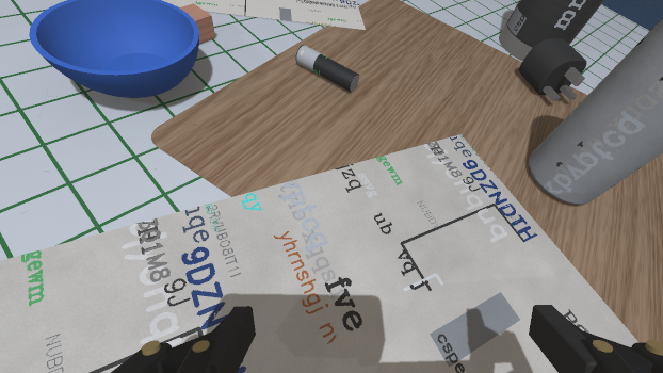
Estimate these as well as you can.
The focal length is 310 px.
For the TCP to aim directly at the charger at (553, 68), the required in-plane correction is 0.154 meters right and 0.115 meters up.
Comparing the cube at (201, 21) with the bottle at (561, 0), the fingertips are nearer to the cube.
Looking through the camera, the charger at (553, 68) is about 0.267 meters away.
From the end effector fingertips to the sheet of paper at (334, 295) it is 0.045 meters.
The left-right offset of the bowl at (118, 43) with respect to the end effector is 0.174 meters left.
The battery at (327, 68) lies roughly 0.192 meters from the fingertips.
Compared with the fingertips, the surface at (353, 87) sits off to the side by 0.018 meters left.
